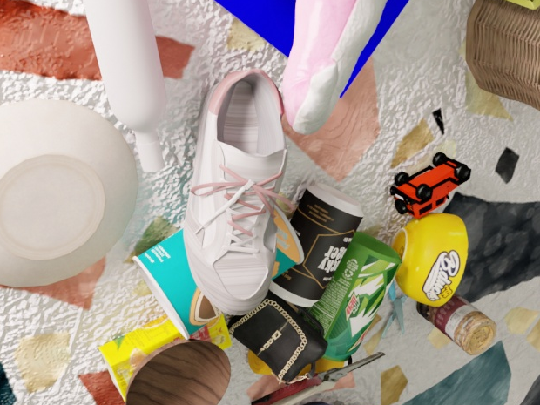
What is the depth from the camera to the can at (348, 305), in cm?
96.4
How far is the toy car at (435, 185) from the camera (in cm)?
98.1
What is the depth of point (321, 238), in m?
0.870
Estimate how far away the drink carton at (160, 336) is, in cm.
87.7
